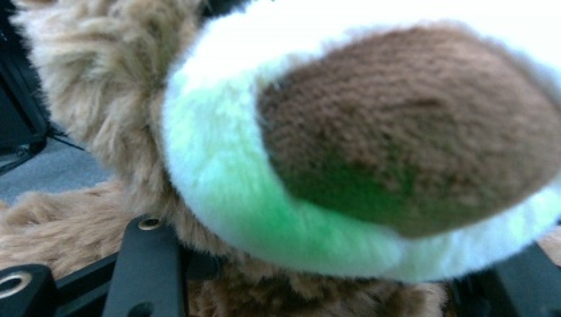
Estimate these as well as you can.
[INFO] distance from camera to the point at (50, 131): 1.51 m
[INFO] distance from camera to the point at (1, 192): 1.26 m
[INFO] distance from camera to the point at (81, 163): 1.41 m
